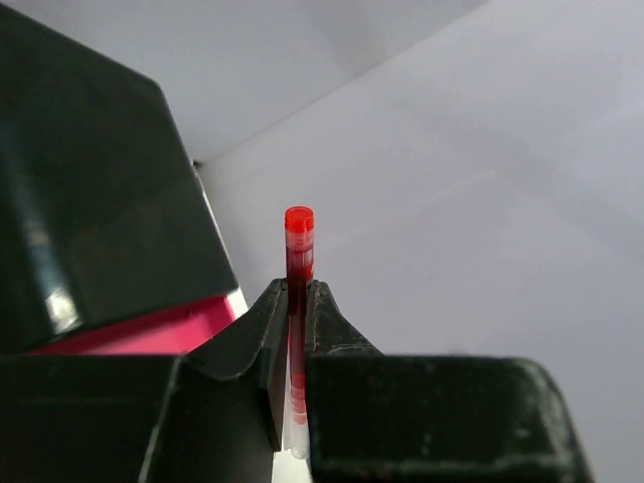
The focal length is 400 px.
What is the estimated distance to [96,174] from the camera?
22.9 centimetres

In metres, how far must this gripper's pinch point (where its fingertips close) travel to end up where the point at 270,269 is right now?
0.590

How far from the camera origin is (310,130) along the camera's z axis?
713 mm

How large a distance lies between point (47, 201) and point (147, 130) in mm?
120

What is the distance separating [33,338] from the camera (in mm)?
173

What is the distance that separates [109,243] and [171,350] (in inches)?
4.55

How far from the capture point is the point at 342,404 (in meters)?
0.031

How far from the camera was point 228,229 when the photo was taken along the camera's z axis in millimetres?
764

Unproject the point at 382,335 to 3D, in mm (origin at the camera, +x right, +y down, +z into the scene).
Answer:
(115, 151, 662)

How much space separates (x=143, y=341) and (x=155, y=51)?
1.148ft

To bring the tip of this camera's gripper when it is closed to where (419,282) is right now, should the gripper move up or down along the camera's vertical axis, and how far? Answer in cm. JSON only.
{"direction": "down", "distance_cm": 4.3}

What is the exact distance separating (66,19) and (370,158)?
45.4cm

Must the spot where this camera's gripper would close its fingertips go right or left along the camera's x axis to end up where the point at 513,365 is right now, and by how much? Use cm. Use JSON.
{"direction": "right", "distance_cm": 2.2}

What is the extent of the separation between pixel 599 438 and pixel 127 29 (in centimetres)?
79.5

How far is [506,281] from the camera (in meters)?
0.600

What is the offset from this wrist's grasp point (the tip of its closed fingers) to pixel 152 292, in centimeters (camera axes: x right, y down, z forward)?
(-9.0, 1.1, 8.3)

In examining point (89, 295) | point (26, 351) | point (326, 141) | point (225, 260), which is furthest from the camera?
point (326, 141)

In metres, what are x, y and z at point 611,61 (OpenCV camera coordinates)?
(0.424, -0.262, 0.558)

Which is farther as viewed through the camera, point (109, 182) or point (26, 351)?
point (109, 182)

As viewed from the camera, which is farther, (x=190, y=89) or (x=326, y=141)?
(x=326, y=141)

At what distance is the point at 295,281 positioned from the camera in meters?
0.137

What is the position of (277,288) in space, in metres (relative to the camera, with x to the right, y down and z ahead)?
(-0.012, 0.014, 0.133)

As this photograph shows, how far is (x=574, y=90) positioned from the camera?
1.881 ft

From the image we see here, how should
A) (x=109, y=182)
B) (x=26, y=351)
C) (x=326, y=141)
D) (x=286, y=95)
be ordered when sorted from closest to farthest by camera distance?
1. (x=26, y=351)
2. (x=109, y=182)
3. (x=286, y=95)
4. (x=326, y=141)

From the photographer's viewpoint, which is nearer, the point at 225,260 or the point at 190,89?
the point at 225,260

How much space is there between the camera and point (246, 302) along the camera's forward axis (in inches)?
29.28

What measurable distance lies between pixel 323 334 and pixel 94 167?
203 millimetres
